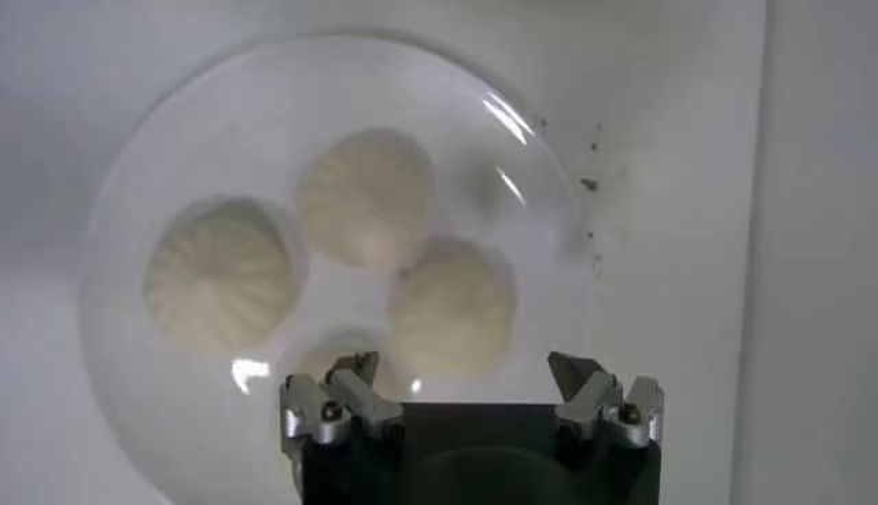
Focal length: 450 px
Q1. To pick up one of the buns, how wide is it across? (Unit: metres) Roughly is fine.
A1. About 0.09 m, judging by the image.

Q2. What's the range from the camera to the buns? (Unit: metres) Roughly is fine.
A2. Somewhere near 0.30 m.

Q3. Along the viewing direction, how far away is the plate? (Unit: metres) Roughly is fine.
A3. Estimated at 0.27 m.

